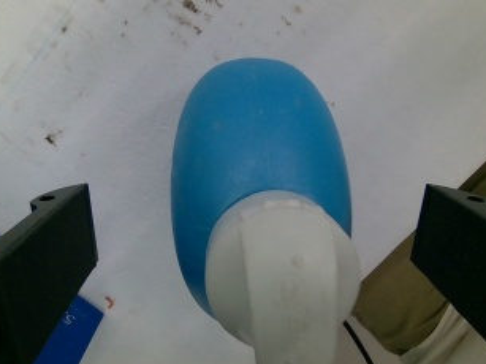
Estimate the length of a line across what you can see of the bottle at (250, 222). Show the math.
True span ~ 4.9 cm
Opposite edges: (175, 232), (350, 209)
Span in the image = sqrt((350 - 175)**2 + (232 - 209)**2) = 177 px
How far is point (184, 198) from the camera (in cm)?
9.2
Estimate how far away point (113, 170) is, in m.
0.253
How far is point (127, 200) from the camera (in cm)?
25.9
